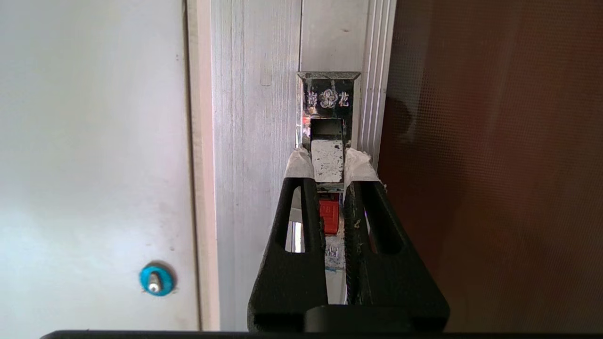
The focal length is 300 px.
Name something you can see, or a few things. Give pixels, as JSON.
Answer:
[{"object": "door", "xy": [494, 165]}, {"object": "fire hydrant cabinet", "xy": [254, 141]}, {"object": "latch handle", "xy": [327, 159]}]

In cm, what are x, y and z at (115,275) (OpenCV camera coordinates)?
(-25.8, 14.5, 41.4)

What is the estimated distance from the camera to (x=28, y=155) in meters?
0.377

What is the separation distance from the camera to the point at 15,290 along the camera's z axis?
42.7cm

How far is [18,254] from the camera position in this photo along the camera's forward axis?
16.27 inches

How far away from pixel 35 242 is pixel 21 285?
74 millimetres

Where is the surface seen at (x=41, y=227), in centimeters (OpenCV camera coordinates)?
(-34.8, 7.7, 40.1)

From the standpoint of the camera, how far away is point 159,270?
16.09 inches

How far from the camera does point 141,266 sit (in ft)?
1.345

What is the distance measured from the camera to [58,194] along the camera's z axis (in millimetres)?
388

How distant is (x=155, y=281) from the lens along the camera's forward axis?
41.2cm

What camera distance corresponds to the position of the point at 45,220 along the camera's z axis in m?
0.398
